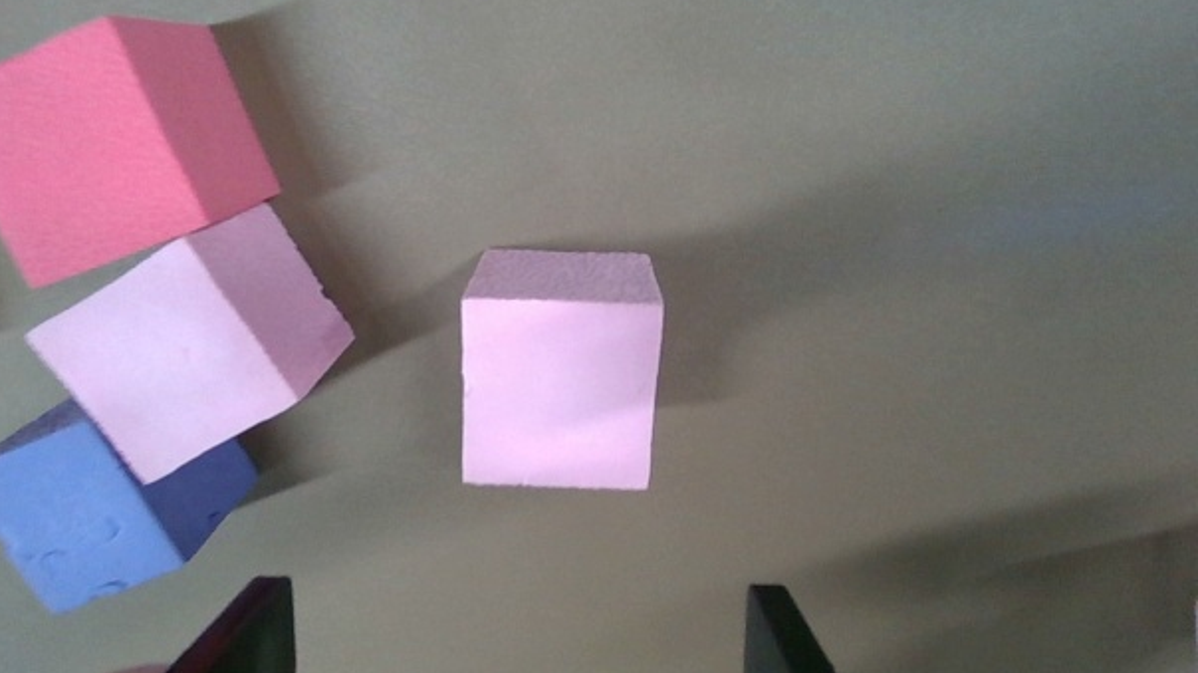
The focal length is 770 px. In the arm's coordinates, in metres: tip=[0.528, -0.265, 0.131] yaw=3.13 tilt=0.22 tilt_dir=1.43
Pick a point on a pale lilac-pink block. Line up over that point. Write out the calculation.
Pale lilac-pink block: pixel (560, 328)
Spot straight below the gripper: (543, 450)
Error right in the image ~ 0.007 m
Error up in the image ~ 0.041 m
Image right, in the arm's axes = (cos(yaw), sin(yaw)) = (cos(3.13), sin(3.13)) = (-1.000, 0.012)
Image up, in the arm's axes = (-sin(yaw), cos(yaw)) = (-0.012, -1.000)
Move = error right * image right + error up * image up = 0.007 * (-1.000, 0.012) + 0.041 * (-0.012, -1.000) = (-0.007, -0.041) m
New position = tip + move = (0.528, -0.265) + (-0.007, -0.041) = (0.521, -0.306) m
Length of the move = sqrt((-0.007)**2 + (-0.041)**2) = 0.042 m
Lined up to begin with (within 0.02 m)? 0.042 >= 0.02, so no
